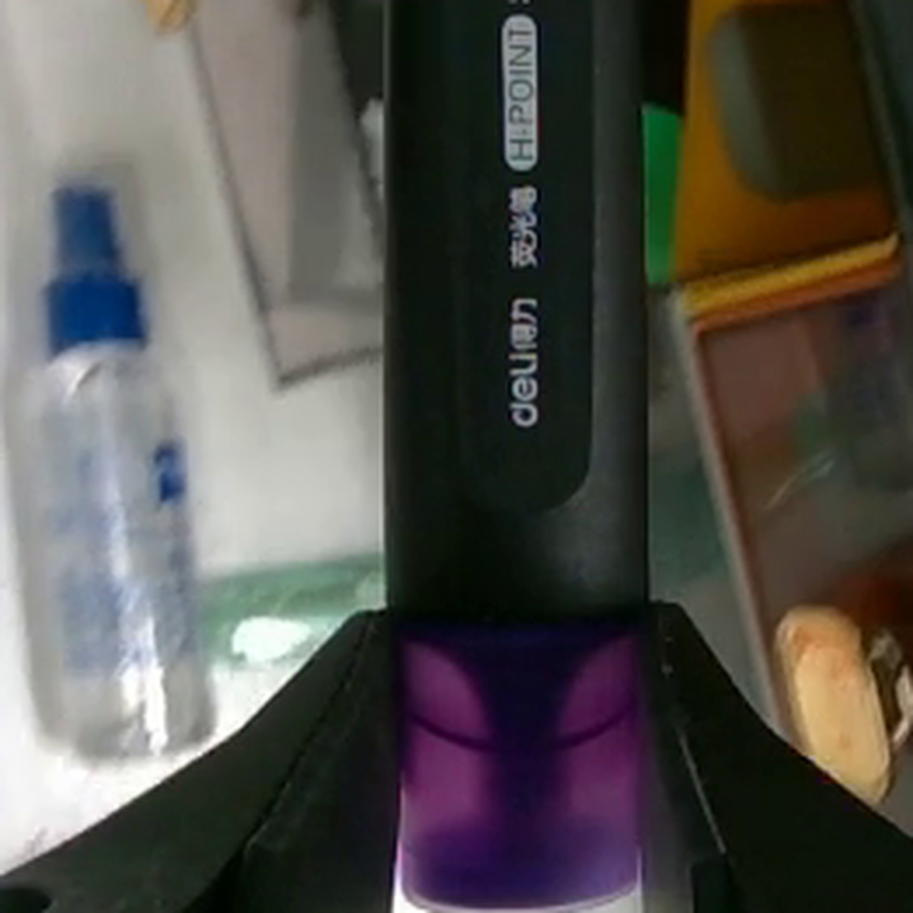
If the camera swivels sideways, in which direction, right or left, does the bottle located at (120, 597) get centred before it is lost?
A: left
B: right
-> A
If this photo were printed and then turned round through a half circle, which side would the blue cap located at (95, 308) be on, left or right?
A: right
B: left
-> A
